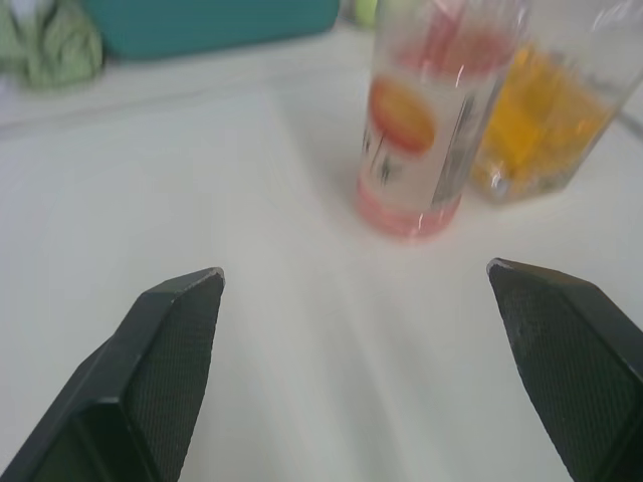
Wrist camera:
The nearer to the camera, of the spot at pixel [579, 418] and the spot at pixel [485, 207], is the spot at pixel [579, 418].
From the lens, the spot at pixel [339, 289] is about 8.5 in away.
The spot at pixel [347, 251] lies at roughly 9.1 in from the camera.
